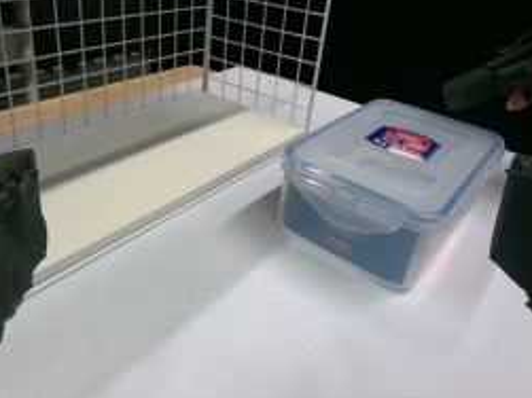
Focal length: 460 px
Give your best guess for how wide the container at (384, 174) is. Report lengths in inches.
5.0
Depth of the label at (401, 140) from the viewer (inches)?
15.0
